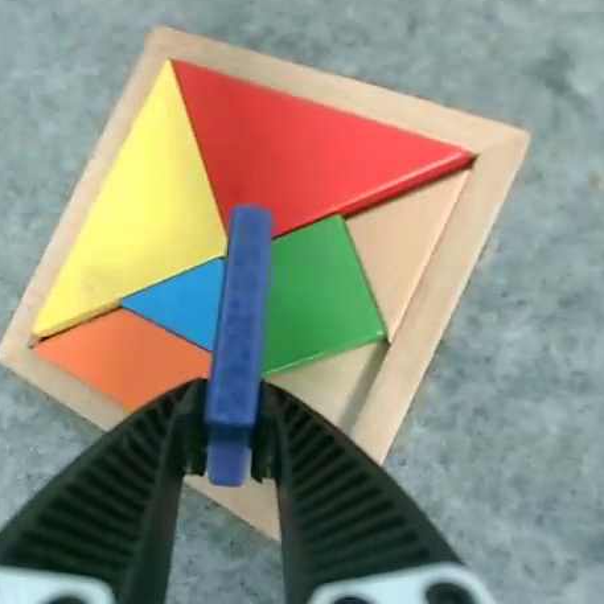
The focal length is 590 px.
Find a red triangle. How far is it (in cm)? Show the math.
Location: (292, 155)
Edge pixels: (284, 231), (323, 106)
Size in pixels = √((323 − 284)² + (231 − 106)²) = 131 px
Actual size ≈ 3.7 cm
Distance from the camera = focal length × actual size / size in pixels = 590 × 3.7 / 131 = 16.7 cm
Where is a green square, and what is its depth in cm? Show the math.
Location: (321, 307)
Edge pixels: (287, 234), (326, 355)
Size in pixels = √((326 − 287)² + (355 − 234)²) = 127 px
Actual size ≈ 3.5 cm
Distance from the camera = focal length × actual size / size in pixels = 590 × 3.5 / 127 = 16.3 cm
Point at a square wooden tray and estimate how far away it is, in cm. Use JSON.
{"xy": [418, 241], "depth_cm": 15.3}
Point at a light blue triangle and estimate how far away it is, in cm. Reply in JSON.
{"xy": [180, 303], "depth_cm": 17.0}
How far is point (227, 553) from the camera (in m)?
0.16
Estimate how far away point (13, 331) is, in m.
0.19
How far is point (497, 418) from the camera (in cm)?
14.8
